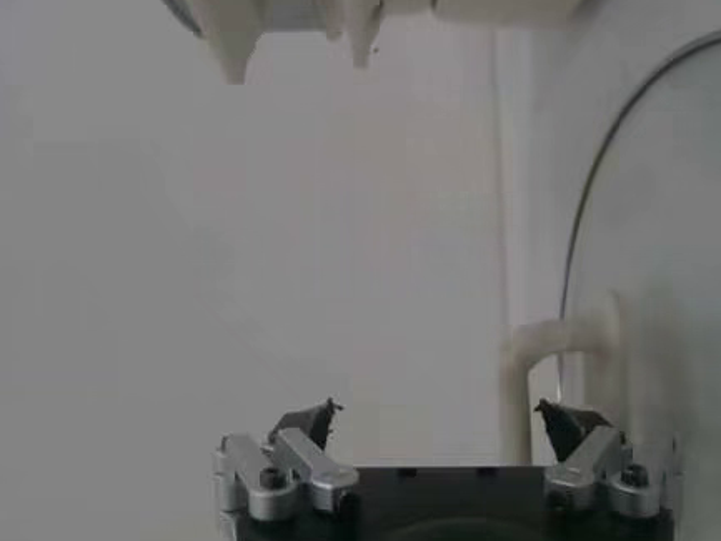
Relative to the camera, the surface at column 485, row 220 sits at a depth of 56.8 cm.
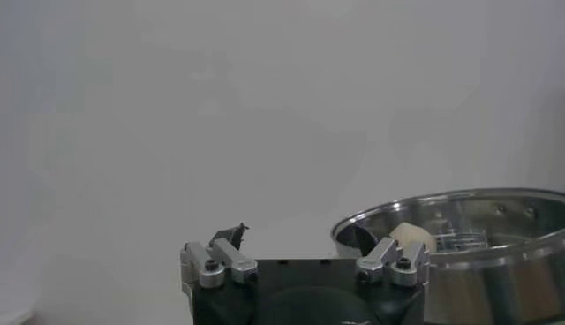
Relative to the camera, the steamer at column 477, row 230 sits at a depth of 45.8 cm.
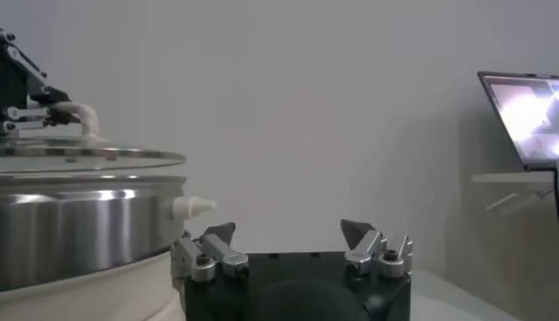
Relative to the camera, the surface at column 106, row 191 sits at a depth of 22.8 cm.
